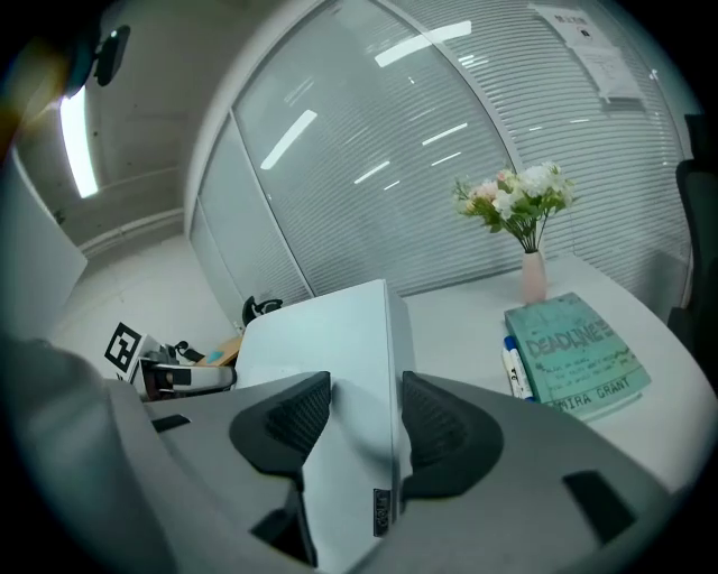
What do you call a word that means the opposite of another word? A word with the opposite meaning is called an antonym.
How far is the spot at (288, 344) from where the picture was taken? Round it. about 14 cm
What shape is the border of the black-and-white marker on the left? Square
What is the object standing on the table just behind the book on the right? It is a pink vase holding a bunch of flowers.
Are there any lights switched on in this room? Yes, a bright strip light is on overhead.
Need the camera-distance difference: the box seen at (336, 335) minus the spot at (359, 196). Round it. about -56 cm
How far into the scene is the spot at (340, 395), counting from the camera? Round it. about 11 cm
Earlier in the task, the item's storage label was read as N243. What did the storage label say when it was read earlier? N243
